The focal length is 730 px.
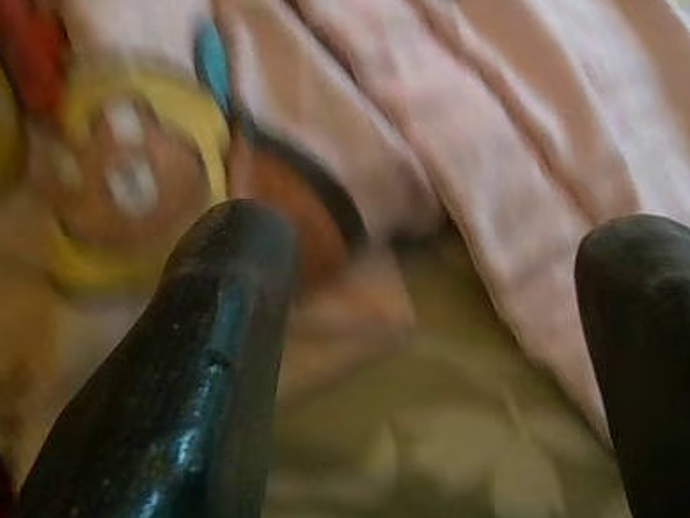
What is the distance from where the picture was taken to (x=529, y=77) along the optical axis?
0.300 m

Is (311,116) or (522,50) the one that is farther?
(522,50)

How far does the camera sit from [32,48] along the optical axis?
0.786ft

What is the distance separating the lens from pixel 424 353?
0.301m

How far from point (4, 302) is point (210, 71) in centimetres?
10.4

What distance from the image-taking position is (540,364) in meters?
0.289

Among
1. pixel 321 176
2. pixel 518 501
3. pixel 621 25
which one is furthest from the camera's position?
pixel 621 25

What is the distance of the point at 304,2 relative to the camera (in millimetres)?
265

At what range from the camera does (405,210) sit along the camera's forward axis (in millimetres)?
274

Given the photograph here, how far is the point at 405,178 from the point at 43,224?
12.7cm

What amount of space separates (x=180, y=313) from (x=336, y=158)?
0.191m

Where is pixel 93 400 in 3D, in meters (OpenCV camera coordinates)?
(-0.022, 0.012, 0.064)

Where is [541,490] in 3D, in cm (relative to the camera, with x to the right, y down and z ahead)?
(8.2, 9.7, 30.0)

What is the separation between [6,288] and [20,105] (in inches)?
2.45

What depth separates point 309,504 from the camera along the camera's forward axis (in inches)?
13.46

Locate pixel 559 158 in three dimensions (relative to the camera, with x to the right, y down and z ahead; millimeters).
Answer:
(90, -42, 292)

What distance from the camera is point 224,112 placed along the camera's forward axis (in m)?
0.242

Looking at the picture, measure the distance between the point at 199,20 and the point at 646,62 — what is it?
0.746 ft

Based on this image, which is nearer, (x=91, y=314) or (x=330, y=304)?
(x=91, y=314)

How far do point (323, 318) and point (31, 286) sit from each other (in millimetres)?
106

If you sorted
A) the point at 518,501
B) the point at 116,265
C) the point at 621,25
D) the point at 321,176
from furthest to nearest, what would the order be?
1. the point at 621,25
2. the point at 518,501
3. the point at 321,176
4. the point at 116,265

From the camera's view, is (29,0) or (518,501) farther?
(518,501)

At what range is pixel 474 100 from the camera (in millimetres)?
285
